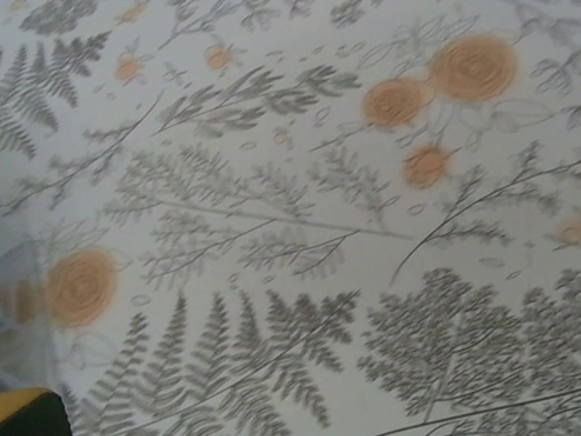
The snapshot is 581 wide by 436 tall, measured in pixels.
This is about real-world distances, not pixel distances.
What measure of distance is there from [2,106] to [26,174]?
60 millimetres

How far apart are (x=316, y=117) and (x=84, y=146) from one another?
0.13m

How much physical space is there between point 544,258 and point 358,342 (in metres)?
0.08

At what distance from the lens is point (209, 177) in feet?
0.90

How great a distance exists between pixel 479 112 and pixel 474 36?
0.04m

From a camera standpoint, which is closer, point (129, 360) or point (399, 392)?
point (399, 392)

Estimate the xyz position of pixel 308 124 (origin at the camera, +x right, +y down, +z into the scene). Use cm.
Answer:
(0.9, -4.6, 26.8)

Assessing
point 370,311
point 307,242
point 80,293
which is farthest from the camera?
point 80,293

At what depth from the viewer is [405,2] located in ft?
0.92

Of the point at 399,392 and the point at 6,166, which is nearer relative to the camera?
the point at 399,392

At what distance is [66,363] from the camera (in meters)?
0.26

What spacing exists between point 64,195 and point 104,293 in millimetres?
66

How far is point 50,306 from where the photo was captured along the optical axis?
0.27 m

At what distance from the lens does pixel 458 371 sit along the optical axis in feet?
0.66

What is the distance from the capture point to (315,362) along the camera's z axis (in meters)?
0.22

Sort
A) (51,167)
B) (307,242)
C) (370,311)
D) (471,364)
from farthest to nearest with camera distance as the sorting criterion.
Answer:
1. (51,167)
2. (307,242)
3. (370,311)
4. (471,364)

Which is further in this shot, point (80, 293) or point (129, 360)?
point (80, 293)

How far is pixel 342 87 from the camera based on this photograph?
10.63 inches

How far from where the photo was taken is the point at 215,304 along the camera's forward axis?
0.806ft

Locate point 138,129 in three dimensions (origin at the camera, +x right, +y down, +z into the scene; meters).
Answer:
(-0.082, -0.048, 0.302)

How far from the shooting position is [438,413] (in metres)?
0.20

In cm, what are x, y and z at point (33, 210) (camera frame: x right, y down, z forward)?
(-13.7, -0.4, 30.3)

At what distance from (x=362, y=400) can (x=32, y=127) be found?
247 mm
